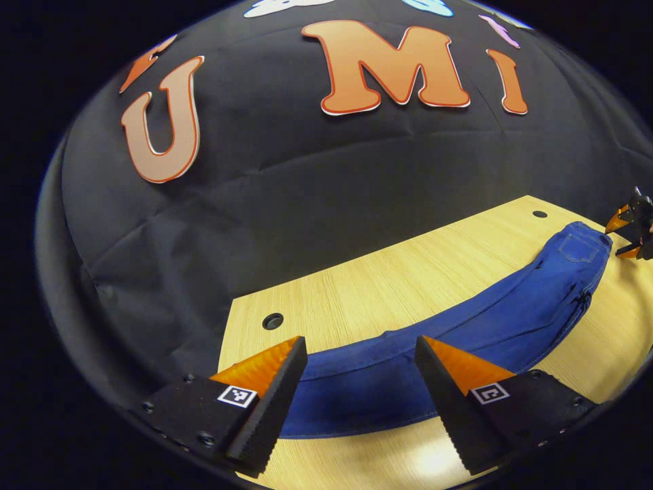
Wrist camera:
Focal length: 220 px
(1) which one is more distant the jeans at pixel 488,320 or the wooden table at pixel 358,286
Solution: The wooden table.
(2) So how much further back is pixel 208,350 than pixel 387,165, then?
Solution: Around 10.1 cm.
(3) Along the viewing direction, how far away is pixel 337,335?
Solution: Around 33.9 cm.
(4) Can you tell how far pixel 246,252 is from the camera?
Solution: Around 49.5 cm.
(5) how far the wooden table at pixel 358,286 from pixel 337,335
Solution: Around 14.3 cm.
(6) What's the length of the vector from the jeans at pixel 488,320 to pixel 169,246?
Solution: Around 69.0 cm.
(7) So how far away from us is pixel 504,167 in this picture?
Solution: Around 44.9 cm.
